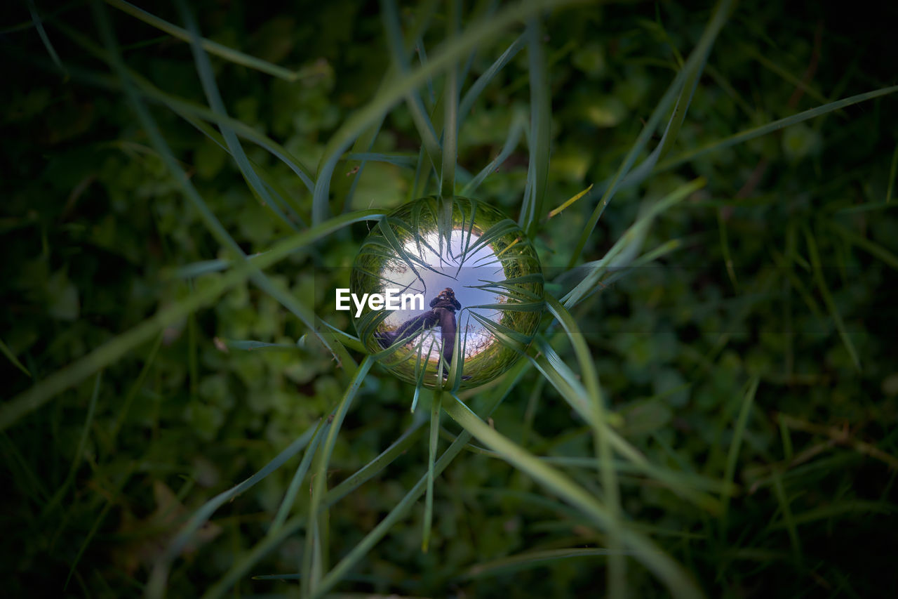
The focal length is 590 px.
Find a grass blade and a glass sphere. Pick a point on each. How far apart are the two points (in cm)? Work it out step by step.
Grass blade: pixel (537, 130), depth ≈ 19.4 cm
Glass sphere: pixel (446, 292), depth ≈ 18.7 cm
Gap in the image plane ≈ 6.2 cm
Depth gap = 19.4 − 18.7 = 0.7 cm
Distance = √(gap in the image plane² + depth gap²) = √(6.2² + 0.7²) = 6.2 cm
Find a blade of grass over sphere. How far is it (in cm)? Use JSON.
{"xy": [599, 442], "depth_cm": 15.2}
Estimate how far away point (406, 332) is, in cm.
19.3
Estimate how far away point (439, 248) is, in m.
0.19
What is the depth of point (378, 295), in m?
0.20
